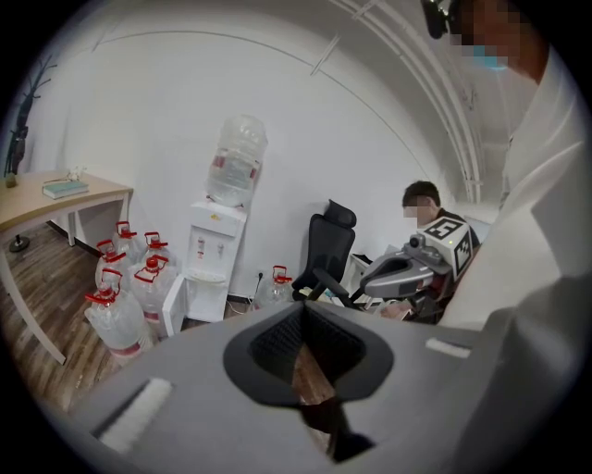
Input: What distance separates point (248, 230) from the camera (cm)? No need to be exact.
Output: Around 102 cm.
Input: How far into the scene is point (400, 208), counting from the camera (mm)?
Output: The depth is 1423 mm.
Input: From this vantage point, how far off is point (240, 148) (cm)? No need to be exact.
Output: It's roughly 61 cm from the lens.
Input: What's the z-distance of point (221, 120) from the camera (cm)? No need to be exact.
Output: Somewhere near 71 cm.
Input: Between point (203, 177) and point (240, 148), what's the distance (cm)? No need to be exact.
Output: About 41 cm.
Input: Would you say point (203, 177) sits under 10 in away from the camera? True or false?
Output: False
